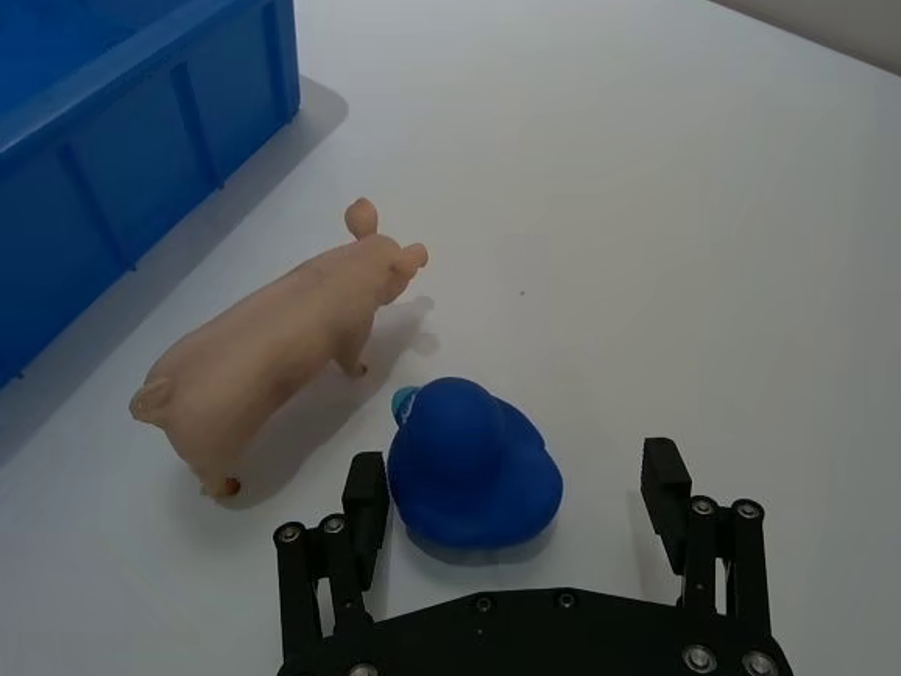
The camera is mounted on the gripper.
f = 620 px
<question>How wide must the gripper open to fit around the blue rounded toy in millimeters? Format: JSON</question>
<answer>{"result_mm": 48}</answer>
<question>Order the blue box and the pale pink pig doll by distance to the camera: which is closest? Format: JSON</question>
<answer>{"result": "pale pink pig doll"}</answer>
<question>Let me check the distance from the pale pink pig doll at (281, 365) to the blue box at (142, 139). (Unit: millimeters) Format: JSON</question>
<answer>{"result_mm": 94}</answer>
